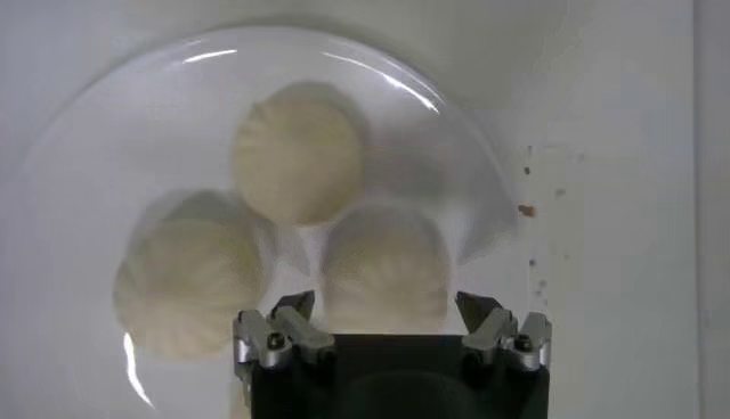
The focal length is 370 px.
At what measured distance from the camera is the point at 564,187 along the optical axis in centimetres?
27.9

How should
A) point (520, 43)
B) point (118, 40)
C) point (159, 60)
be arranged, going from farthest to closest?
point (520, 43) > point (118, 40) > point (159, 60)

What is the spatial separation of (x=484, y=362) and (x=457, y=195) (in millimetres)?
127

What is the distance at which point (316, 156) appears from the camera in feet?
0.767

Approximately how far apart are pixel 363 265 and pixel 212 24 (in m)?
0.185

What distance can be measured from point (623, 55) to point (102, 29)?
37.0cm

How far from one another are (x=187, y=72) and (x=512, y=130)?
0.220 meters

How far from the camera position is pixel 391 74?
0.232m

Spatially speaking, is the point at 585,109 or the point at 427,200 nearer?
the point at 427,200

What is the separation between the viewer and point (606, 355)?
28.2 centimetres

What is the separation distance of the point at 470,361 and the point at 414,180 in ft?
0.431

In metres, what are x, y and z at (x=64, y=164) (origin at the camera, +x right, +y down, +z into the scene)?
(-0.170, -0.026, 0.206)

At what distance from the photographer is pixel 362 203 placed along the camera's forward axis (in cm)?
24.9

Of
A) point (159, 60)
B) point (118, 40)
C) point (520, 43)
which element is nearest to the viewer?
point (159, 60)

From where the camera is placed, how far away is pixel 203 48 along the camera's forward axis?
0.213 metres

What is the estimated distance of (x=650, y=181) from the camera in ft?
0.954

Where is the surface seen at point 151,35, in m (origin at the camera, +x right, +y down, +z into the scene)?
(-0.139, -0.112, 0.236)

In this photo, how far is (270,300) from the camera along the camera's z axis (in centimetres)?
23.8

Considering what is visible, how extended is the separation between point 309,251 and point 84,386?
150 millimetres

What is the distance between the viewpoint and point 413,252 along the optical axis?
0.808 ft

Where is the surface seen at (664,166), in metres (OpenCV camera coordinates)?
(0.234, -0.035, 0.293)

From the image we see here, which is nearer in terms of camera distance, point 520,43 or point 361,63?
point 361,63

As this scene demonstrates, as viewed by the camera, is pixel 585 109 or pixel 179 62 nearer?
pixel 179 62
